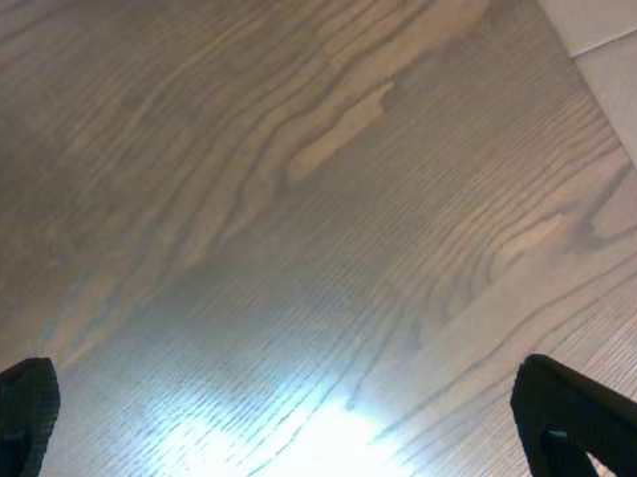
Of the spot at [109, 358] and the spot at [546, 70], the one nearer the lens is the spot at [109, 358].
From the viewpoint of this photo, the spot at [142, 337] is 12.6 inches away.
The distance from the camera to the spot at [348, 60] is 13.7 inches.
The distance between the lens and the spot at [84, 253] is 12.0 inches.
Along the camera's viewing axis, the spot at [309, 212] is 13.7 inches out.
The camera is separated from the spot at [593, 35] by 14.8 inches.
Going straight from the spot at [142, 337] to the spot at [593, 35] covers 17.5 inches.
